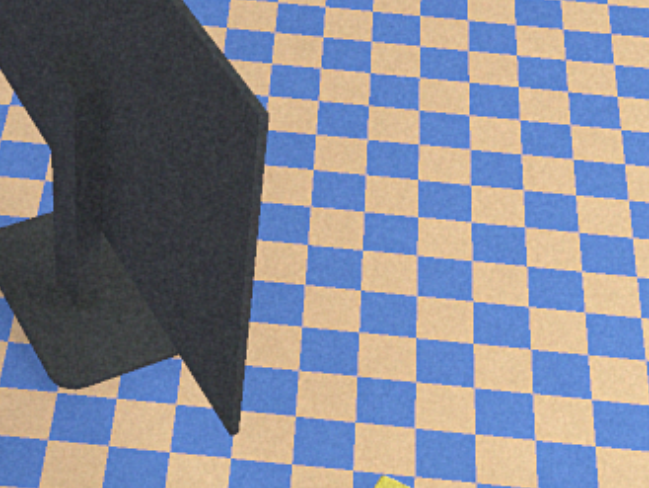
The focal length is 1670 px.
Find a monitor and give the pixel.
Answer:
[117,141]

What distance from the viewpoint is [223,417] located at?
1.38 m

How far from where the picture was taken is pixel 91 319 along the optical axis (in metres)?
1.58

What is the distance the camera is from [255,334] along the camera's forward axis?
1602 millimetres

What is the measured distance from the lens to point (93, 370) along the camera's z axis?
1539 millimetres

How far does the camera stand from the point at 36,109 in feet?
5.25

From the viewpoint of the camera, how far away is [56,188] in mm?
1525

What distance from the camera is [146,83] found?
4.280 feet

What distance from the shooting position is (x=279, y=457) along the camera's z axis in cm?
150.2
